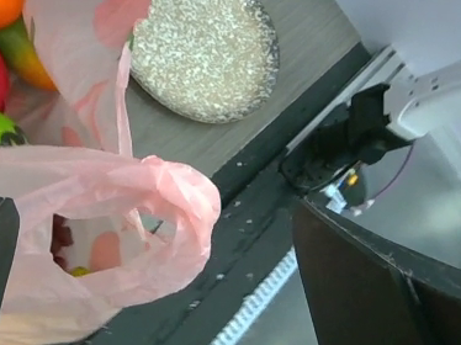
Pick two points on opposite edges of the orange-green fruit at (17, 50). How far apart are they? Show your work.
Real span ≈ 7.3 cm
Endpoints: (7, 27), (34, 87)
Span in pixels = √((34 - 7)² + (87 - 27)²) = 66 px
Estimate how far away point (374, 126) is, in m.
0.602
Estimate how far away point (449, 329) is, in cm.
7.0
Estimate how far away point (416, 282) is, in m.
0.080
